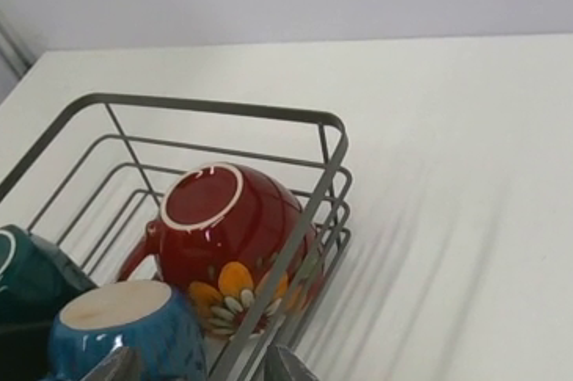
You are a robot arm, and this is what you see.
answer left or right: which way must the blue cup seen at (142, 314) move to be horizontally centred in the image? Format: JSON
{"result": "right"}

Express, in the camera's frame, the shift needed to bring the red cup seen at (225, 223) to the location of the blue cup seen at (142, 314): left/right, up/down, forward/back. In cm, please. Positive means left and down and forward. Format: JSON
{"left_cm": 4.3, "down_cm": 5.0, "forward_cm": -4.2}

